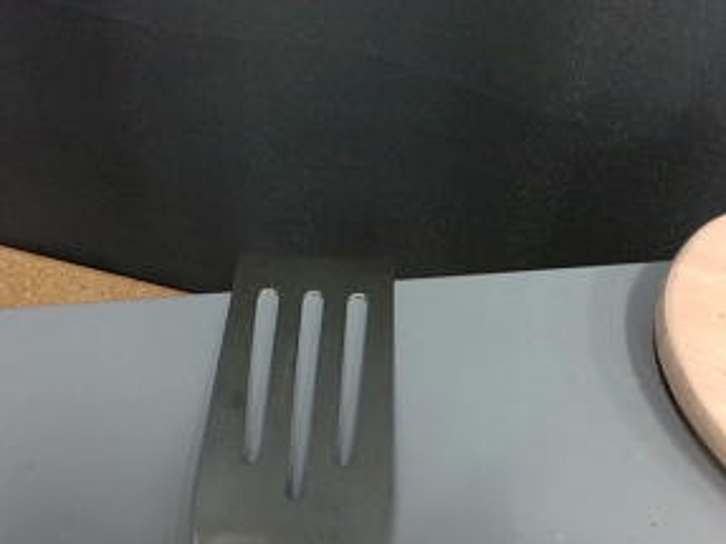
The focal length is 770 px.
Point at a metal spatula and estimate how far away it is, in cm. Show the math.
Position in the image: (294, 497)
Edge pixels: (206, 431), (390, 431)
Size in pixels = 390 - 206 = 184 px
Actual size ~ 4.2 cm
Depth = focal length * actual size / size in pixels = 770 * 4.2 / 184 = 17.6 cm
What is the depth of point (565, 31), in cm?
31.4
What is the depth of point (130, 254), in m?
0.479
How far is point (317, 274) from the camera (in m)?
0.204
